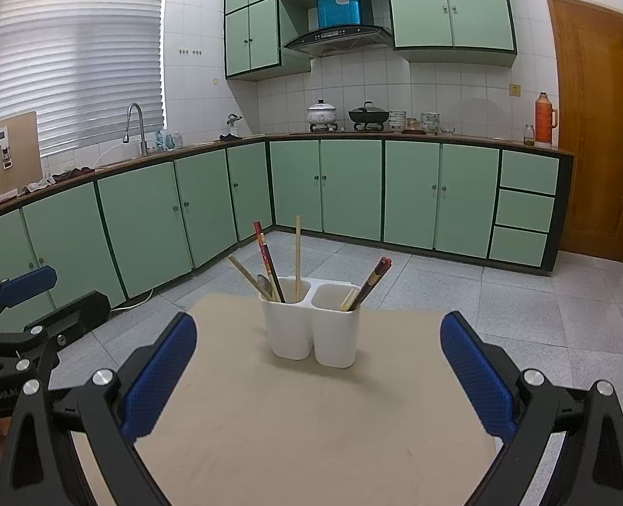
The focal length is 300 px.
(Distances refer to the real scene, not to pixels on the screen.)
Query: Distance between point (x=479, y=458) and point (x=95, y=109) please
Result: 2.4 m
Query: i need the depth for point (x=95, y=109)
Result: 1.4 m
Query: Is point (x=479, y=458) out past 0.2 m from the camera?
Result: yes
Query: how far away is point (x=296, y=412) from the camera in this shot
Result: 0.4 m
